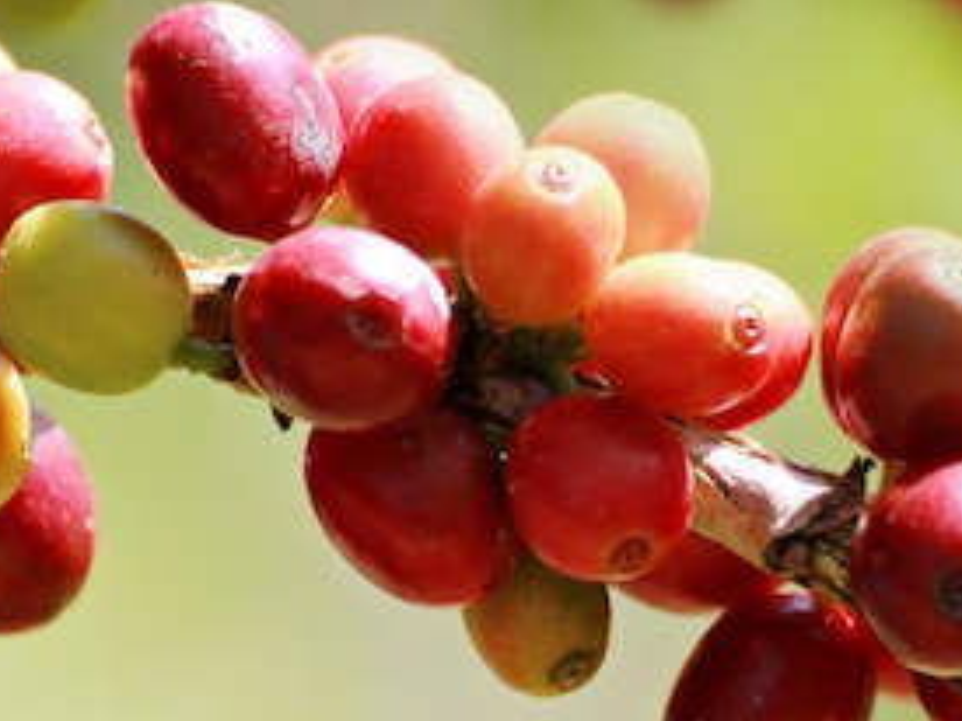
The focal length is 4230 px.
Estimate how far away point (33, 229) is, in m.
0.256
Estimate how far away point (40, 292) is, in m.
0.255
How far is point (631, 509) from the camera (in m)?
0.251
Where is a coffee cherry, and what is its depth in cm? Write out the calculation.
Position in the image: (236, 117)
Edge pixels: (166, 12), (302, 225)
Apparent size = √((302 - 166)² + (225 - 12)²) = 253 px
Actual size ≈ 1.6 cm
Depth = focal length × actual size / apparent size = 4230 × 1.6 / 253 = 26.8 cm
